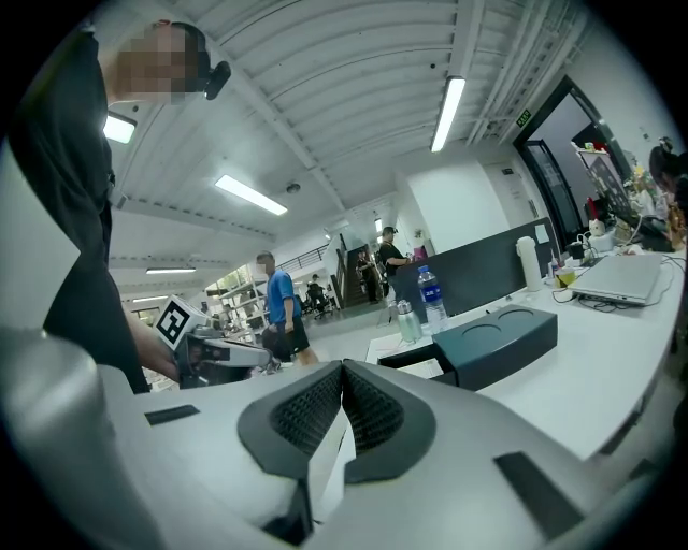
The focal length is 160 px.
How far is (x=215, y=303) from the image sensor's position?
3.813 meters

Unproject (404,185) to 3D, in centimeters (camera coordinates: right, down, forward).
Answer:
(106.2, -165.2, 249.7)

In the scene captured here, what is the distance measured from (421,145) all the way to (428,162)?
0.324m

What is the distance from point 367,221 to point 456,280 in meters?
3.737

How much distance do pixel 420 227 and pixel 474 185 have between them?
1187mm

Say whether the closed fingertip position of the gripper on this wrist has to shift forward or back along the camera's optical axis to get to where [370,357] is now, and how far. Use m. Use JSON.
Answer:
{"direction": "forward", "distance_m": 0.388}

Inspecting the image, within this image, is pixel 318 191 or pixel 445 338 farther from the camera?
pixel 318 191

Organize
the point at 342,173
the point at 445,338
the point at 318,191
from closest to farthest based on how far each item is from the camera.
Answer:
the point at 445,338 → the point at 342,173 → the point at 318,191

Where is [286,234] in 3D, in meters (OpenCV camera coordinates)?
(-1.436, -1.135, 3.863)

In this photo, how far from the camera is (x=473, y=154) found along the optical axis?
1.957 metres

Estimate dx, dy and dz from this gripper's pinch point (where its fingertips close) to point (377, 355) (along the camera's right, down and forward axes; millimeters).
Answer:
(117, 190, 384)

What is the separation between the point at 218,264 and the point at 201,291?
1.064 metres

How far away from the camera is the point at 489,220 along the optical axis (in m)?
1.974

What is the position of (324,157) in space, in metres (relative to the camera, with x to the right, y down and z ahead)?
(-0.280, -1.752, 1.985)

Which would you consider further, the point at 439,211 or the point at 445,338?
the point at 439,211

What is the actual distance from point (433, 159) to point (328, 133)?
1.814m

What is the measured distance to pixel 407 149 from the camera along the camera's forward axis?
2.190 m

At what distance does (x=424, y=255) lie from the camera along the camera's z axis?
2.509 meters

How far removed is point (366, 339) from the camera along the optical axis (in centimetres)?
280.2

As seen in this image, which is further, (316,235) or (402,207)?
(316,235)

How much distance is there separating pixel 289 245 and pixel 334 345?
2.752 metres

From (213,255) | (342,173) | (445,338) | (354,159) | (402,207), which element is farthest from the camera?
(213,255)

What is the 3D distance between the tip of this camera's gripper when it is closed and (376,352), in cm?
46.2

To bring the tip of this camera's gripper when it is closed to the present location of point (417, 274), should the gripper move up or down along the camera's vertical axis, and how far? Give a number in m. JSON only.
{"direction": "up", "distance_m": 0.072}

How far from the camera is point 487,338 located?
0.232m

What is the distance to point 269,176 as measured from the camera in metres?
1.979

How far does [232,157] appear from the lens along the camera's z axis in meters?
1.433
